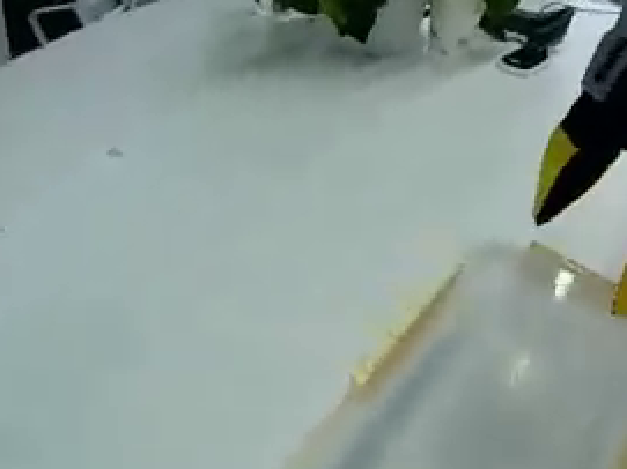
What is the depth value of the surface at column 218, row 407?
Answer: Roughly 243 mm.
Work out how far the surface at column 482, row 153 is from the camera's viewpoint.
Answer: Roughly 431 mm.
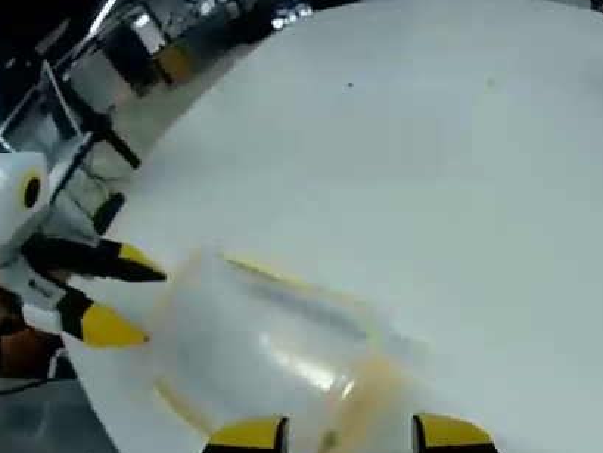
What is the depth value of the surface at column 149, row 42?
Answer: Roughly 4145 mm.
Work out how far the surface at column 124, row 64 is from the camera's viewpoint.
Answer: Roughly 4127 mm.
